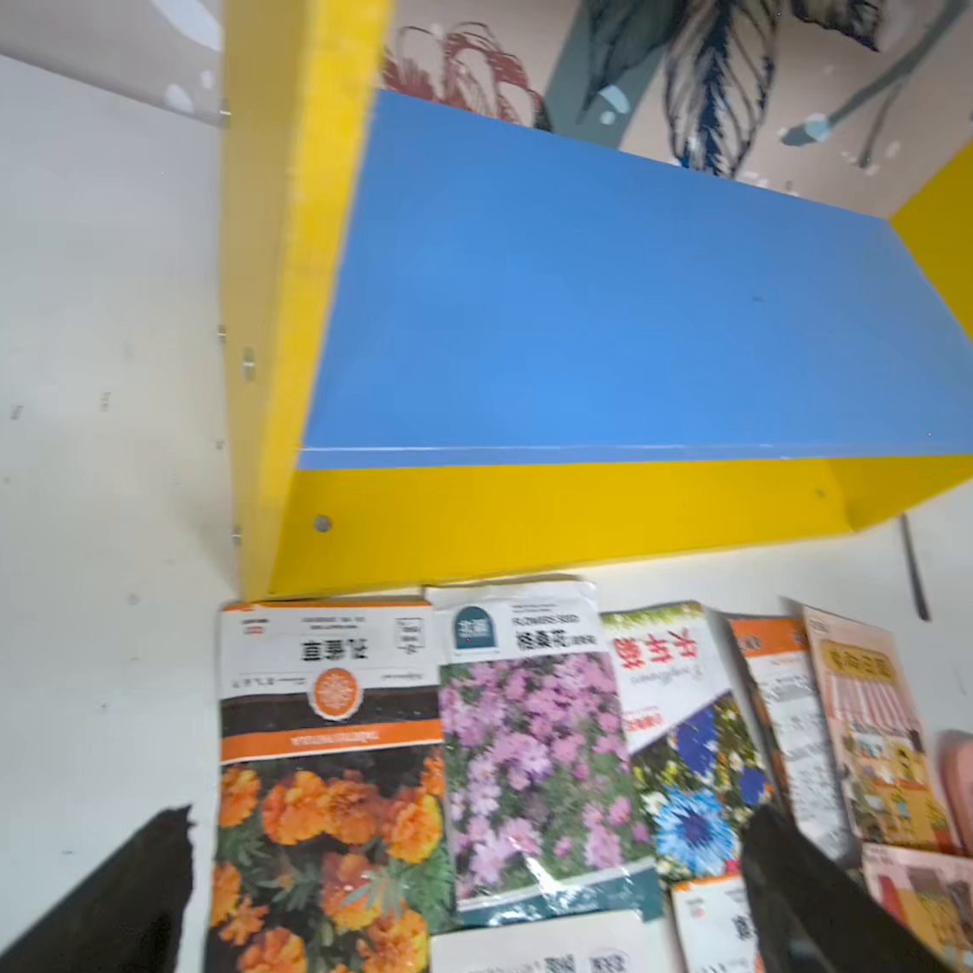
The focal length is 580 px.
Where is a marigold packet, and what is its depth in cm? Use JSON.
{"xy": [332, 896], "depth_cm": 25.5}
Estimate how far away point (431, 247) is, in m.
0.248
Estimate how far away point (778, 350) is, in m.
0.316
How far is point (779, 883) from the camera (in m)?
0.084
